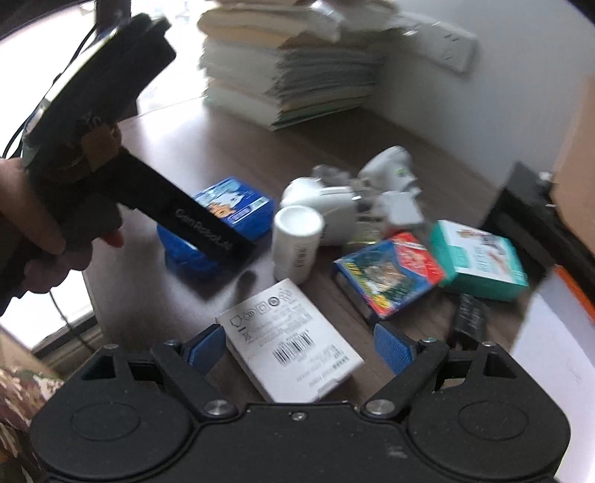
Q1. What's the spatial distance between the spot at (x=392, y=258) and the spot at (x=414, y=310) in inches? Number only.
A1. 1.8

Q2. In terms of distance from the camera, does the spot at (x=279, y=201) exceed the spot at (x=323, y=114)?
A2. no

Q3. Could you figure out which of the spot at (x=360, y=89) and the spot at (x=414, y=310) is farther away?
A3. spot at (x=360, y=89)

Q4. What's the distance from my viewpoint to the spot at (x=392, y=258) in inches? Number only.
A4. 8.7

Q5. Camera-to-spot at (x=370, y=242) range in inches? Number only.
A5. 9.8

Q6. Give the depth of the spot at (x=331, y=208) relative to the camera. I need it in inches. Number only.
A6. 8.2

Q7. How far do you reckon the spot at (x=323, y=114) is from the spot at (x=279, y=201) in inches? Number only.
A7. 11.2

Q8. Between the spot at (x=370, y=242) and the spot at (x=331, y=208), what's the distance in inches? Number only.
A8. 2.5

